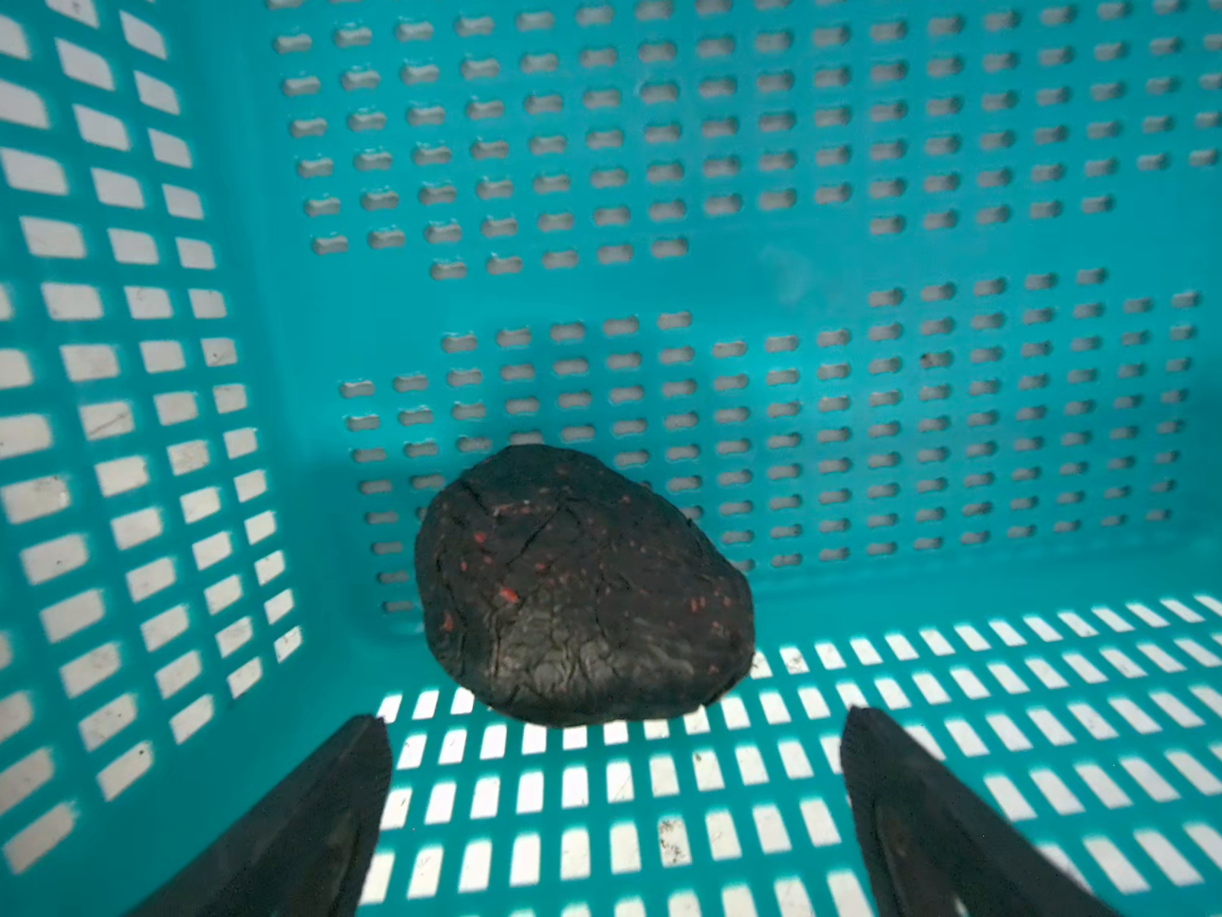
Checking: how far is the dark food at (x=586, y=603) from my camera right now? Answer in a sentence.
From the lens, the dark food at (x=586, y=603) is about 112mm away.
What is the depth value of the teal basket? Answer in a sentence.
The teal basket lies at roughly 146mm from the camera.
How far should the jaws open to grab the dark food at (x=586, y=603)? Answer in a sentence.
The width of the dark food at (x=586, y=603) is 73mm.
